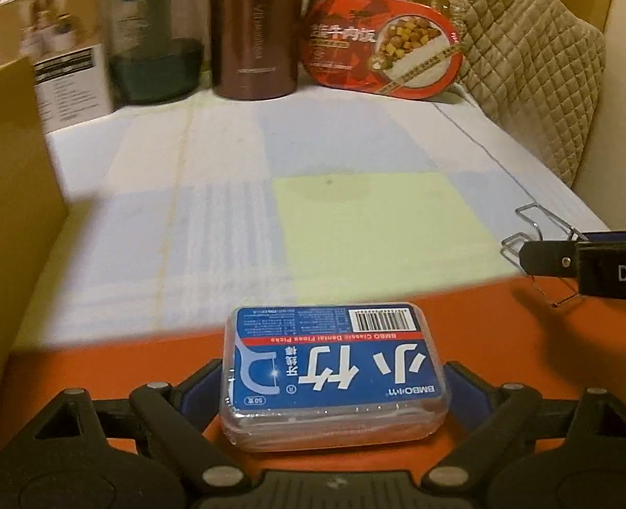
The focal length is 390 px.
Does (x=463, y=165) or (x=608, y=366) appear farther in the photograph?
(x=463, y=165)

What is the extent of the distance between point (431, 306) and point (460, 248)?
0.199 feet

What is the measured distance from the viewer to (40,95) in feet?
1.123

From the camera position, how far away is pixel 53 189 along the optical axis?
23.4cm

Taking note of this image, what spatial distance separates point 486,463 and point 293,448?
0.274ft

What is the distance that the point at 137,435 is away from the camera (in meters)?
0.087

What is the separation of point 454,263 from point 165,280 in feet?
0.589

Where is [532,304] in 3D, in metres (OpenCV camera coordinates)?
(0.138, 0.030, 0.213)

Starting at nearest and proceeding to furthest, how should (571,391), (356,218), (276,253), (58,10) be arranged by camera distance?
(571,391) → (276,253) → (356,218) → (58,10)

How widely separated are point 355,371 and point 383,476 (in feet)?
0.235

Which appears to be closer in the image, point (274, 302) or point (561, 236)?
point (274, 302)

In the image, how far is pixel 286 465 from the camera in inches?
5.39

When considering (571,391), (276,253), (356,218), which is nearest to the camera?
(571,391)

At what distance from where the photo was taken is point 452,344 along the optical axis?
190 mm

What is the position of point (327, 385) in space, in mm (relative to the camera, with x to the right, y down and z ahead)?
(5, 44, 125)

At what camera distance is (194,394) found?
0.363ft

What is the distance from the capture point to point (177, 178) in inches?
11.75

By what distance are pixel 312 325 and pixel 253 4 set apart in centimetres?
37.8

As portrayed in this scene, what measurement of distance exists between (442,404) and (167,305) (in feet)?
0.496

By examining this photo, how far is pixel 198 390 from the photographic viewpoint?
113mm

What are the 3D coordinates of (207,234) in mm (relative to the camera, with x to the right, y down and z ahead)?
(-69, -13, 247)

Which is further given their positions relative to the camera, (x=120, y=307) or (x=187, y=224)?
(x=187, y=224)

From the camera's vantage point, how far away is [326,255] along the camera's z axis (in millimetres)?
237
